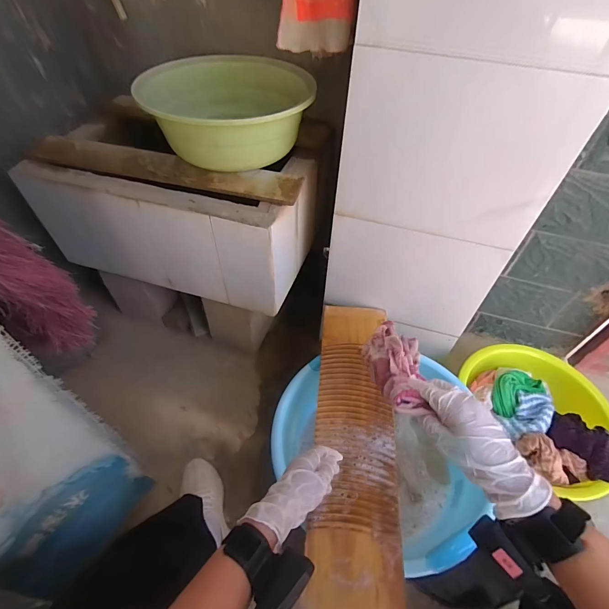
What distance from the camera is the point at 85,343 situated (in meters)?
0.650

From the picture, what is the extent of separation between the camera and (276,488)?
401 millimetres

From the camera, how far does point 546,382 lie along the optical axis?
85.0cm

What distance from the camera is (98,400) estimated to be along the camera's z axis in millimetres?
858

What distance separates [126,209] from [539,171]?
0.747 metres

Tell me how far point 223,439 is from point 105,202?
23.45 inches

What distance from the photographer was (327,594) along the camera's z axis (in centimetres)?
48.5

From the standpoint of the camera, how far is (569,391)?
31.72 inches

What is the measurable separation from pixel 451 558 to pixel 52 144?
3.705ft

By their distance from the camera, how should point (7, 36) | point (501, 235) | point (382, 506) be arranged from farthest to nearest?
point (7, 36), point (501, 235), point (382, 506)

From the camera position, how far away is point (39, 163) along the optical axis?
0.716 meters

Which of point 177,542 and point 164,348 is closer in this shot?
point 177,542

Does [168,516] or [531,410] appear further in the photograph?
[531,410]

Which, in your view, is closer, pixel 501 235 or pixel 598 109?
pixel 598 109

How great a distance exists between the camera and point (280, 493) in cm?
39.0

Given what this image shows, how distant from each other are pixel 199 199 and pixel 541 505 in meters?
0.662

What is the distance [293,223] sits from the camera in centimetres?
73.5

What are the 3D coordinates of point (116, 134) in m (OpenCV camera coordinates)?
(-0.475, -0.427, 0.869)

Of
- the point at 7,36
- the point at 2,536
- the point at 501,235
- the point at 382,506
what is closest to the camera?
the point at 2,536

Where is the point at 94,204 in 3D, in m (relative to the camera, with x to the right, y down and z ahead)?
(-0.451, -0.212, 0.732)

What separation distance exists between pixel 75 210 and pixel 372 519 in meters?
0.877

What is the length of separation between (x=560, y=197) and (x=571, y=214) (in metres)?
0.050

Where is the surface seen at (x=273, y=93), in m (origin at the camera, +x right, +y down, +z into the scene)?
(-0.070, -0.465, 0.761)
